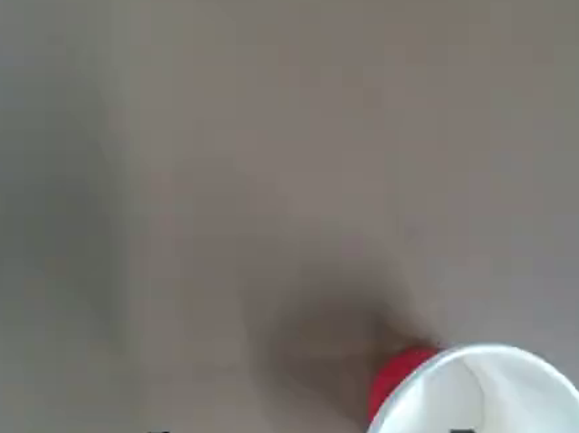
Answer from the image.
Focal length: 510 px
How much distance separates the camera from the surface at (x=268, y=135)? Tell me briefly.
The surface at (x=268, y=135) sits about 24.2 cm away.
how far the surface at (x=235, y=335) from the surface at (x=68, y=335)
Tell me briefly.
roughly 7.2 cm
Find the red cup. Give the pixel, then the depth in cm.
(x=541, y=425), 17.8 cm
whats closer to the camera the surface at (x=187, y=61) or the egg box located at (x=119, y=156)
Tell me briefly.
I don't see any egg box in this image.
